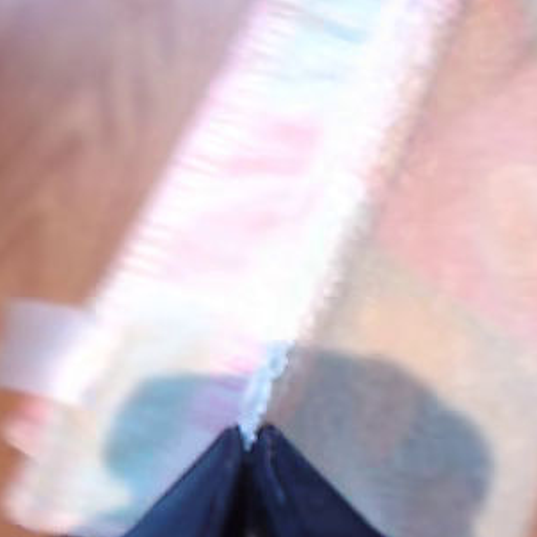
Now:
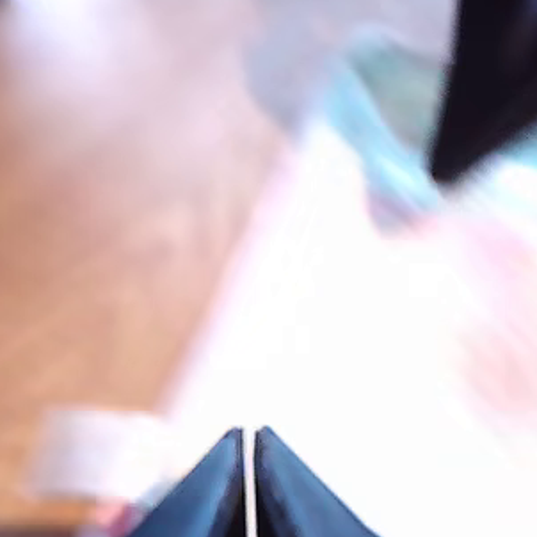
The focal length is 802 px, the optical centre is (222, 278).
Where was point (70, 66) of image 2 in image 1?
out of view
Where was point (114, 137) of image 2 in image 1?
[16, 38]
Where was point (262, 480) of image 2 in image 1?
on the gripper
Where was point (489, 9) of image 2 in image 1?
out of view
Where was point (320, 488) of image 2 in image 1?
on the gripper
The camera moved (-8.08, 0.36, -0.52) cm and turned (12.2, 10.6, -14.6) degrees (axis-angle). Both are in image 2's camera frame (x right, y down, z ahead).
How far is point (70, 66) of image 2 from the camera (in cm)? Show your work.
Match in image 1: out of view, so can't triangulate
Estimated depth ≈ 35.4 cm
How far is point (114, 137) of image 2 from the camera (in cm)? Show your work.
Match in image 1: (16, 38)
Lens distortion: small
Without the rotation = (16, 38) rotated by (-12.2, -10.6, 14.6) degrees = (-88, 143)
Parallax in x = -88 - 114 = -202 px
Pixels from centre = -88 - 222 = -310 px
Depth = (focal length * move right - pixels from centre * move ahead) / parallax = (802 * (-8.08) - (-310) * (-0.52)) / (-202) = (-6480.16 - 161.2) / (-202) = -6641.36 / (-202) = 32.9 cm
